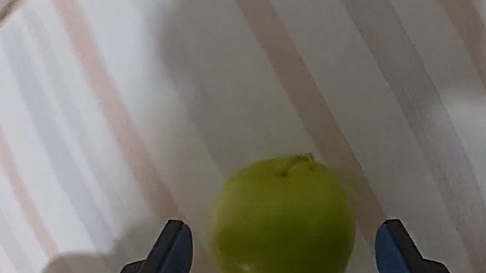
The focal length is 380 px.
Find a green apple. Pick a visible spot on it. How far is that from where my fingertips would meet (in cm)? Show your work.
Where the fingertips would meet: pixel (279, 225), depth ≈ 13.1 cm
Green apple: pixel (280, 219), depth ≈ 10.0 cm
Forward = object depth - fingertip depth = 10.0 - 13.1 = -3.1 cm
Right of the fingertips ≈ 0.0 cm
Down from the fingertips ≈ -1.0 cm
Total distance = √(forward² + right² + down²) = √((-3.1)² + 0.0² + (-1.0)²) = 3.3 cm
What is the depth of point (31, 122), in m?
0.17
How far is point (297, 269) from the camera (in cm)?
9.9
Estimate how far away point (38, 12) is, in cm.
16.0
